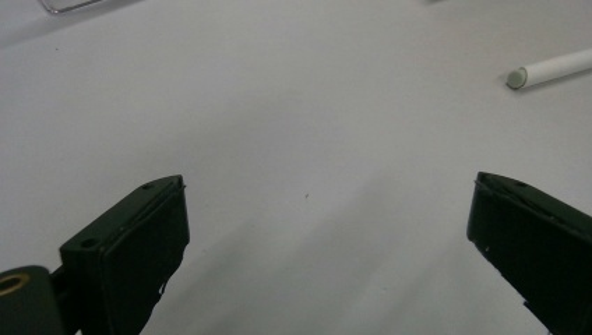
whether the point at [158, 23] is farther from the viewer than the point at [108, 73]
yes
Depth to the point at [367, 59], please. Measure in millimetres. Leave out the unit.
192
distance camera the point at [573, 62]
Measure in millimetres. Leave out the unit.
184
